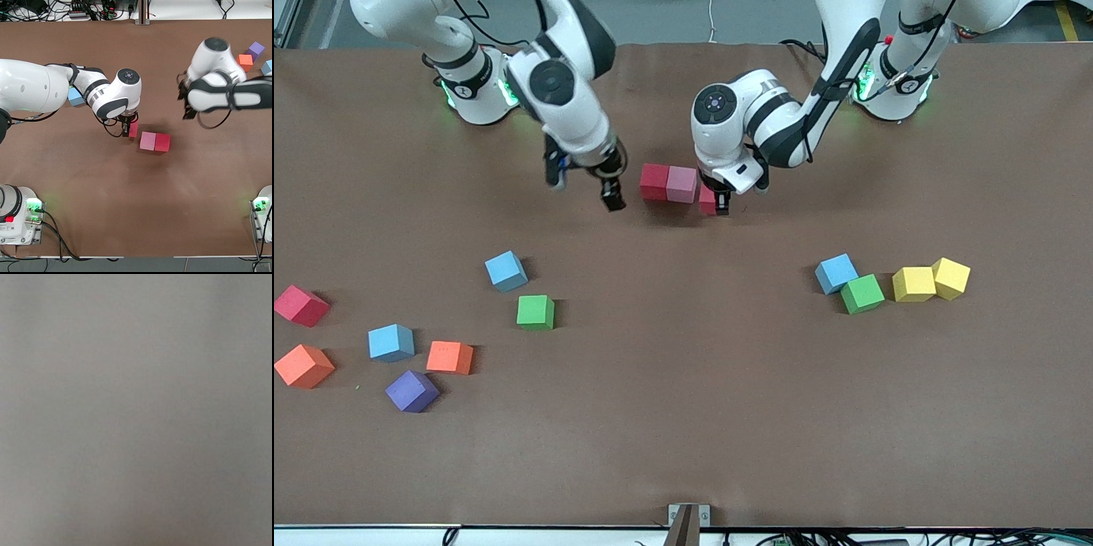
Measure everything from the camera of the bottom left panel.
By my estimate, the spot at pixel [11, 359] is 27.2 cm from the camera.
In camera coordinates, the spot at pixel [197, 344] has a depth of 28.8 cm.
Looking through the camera, the spot at pixel [98, 322] is about 27.6 cm away.
Relative to the camera, the spot at pixel [235, 465] sits at a depth of 30.3 cm.
Along the camera's viewing axis, the spot at pixel [183, 370] is 28.9 cm out.
